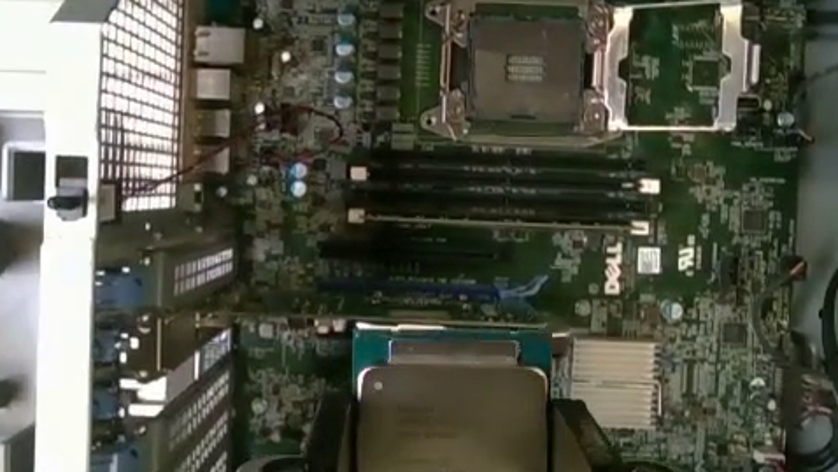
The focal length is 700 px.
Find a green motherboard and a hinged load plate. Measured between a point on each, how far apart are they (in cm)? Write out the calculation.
Green motherboard: at (365, 62), depth ~ 35.4 cm
Hinged load plate: at (682, 65), depth ~ 35.2 cm
Difference across the image ~ 16.2 cm
Depth difference = 35.4 - 35.2 = 0.2 cm
Straight-line distance = sqrt(difference across the image**2 + depth difference**2) = sqrt(16.2**2 + 0.2**2) = 16.2 cm
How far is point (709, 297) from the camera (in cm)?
35.5
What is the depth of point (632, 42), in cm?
35.2
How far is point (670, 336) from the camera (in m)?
0.355
